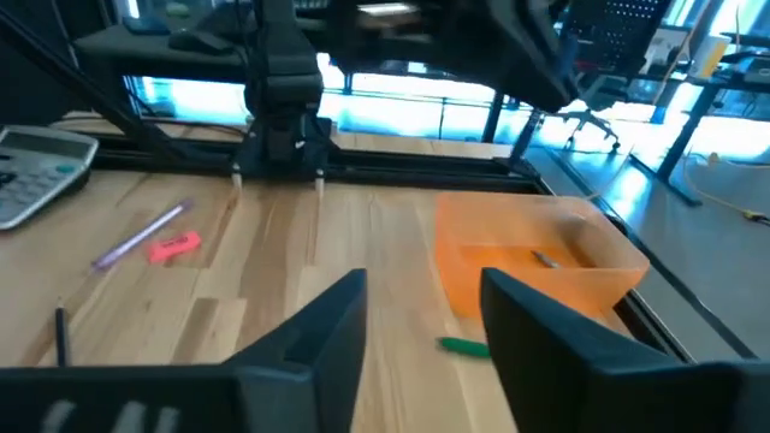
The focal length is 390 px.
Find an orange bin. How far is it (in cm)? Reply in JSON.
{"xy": [496, 227], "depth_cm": 45.3}
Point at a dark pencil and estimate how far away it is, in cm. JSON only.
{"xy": [60, 319], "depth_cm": 30.2}
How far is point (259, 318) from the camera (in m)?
0.331
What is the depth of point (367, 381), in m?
0.294
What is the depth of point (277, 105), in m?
0.466
